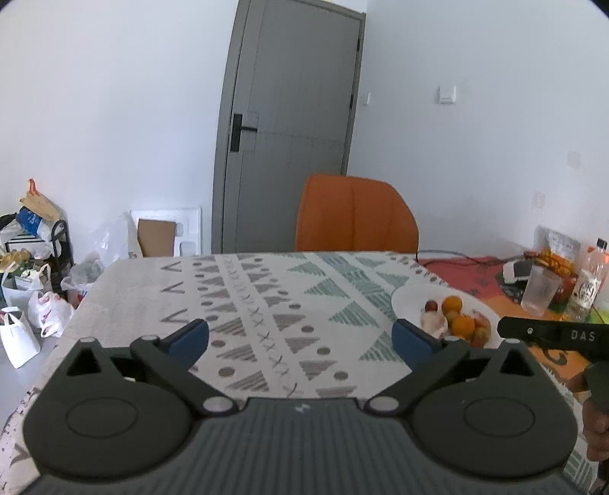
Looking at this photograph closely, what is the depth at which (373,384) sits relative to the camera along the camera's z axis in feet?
0.984

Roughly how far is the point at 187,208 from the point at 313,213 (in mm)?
1092

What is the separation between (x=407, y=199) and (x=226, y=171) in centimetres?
106.0

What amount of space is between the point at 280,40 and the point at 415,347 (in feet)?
6.251

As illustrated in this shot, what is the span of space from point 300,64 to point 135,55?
104.8 centimetres

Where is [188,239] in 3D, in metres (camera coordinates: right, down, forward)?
(-0.711, -0.095, 1.678)

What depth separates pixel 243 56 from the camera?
54.33 inches

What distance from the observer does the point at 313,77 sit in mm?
1581

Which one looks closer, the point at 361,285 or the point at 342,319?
the point at 342,319

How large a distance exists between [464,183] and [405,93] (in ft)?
2.105

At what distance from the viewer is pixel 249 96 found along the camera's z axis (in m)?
1.501

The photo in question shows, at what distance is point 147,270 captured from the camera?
0.479 metres

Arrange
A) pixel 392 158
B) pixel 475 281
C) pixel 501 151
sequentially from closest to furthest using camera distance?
pixel 475 281 < pixel 501 151 < pixel 392 158

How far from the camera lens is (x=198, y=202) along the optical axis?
5.419ft

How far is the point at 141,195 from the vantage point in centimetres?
150.2

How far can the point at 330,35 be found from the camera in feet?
4.876

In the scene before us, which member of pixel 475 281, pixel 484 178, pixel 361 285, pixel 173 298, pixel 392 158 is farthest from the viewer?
pixel 392 158

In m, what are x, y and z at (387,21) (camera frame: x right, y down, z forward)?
(0.540, -1.481, 1.289)

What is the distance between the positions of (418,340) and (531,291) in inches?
24.61

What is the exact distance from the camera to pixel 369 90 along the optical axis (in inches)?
62.22

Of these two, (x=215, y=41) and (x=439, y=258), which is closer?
(x=439, y=258)

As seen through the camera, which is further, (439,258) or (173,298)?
(439,258)

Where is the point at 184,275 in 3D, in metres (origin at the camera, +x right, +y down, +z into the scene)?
(-0.212, 0.038, 0.479)
